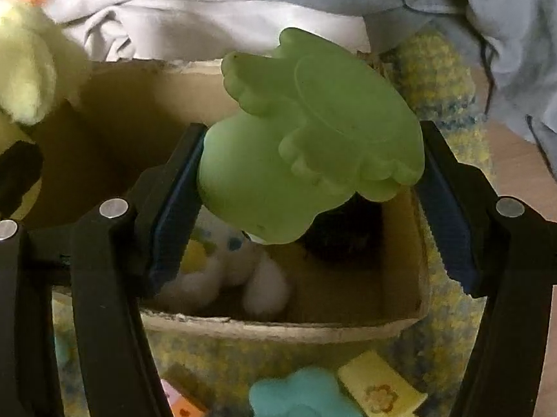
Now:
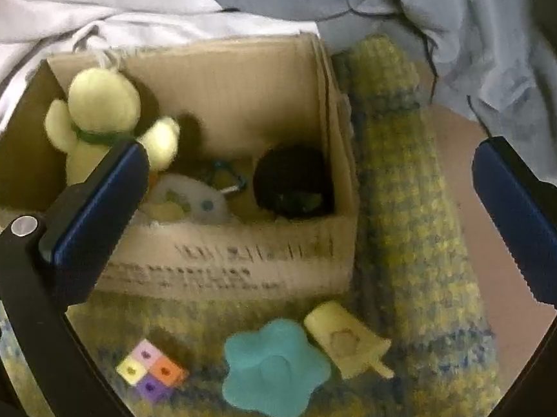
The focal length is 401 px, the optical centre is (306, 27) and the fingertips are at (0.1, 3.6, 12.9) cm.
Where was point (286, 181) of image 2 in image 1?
[333, 224]
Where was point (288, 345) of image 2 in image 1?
[318, 395]
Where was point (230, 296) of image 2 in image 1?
[258, 338]
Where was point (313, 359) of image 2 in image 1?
[346, 411]
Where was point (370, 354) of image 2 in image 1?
[406, 410]
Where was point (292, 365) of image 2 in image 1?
[322, 416]
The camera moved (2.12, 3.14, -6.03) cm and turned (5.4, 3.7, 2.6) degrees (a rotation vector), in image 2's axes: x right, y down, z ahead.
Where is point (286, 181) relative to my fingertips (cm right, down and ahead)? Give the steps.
Match in image 1: (333, 224)
Lens distortion: too large to triangulate
Depth by eye ≈ 29.1 cm
Right of the camera ≈ -1.6 cm
Down from the camera ≈ 11.8 cm
Offset = (right, down, depth) - fingertips = (-1.6, 11.8, 29.1) - (0.1, 3.6, 12.9) = (-1.7, 8.2, 16.2) cm
Would the fingertips close on that exact spot? no
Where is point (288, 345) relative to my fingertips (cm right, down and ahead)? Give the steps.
Match in image 1: (318, 395)
Lens distortion: too large to triangulate
Depth by eye ≈ 21.0 cm
Right of the camera ≈ -1.3 cm
Down from the camera ≈ 21.9 cm
Offset = (right, down, depth) - fingertips = (-1.3, 21.9, 21.0) - (0.1, 3.6, 12.9) = (-1.4, 18.3, 8.1) cm
Would the fingertips close on that exact spot? no
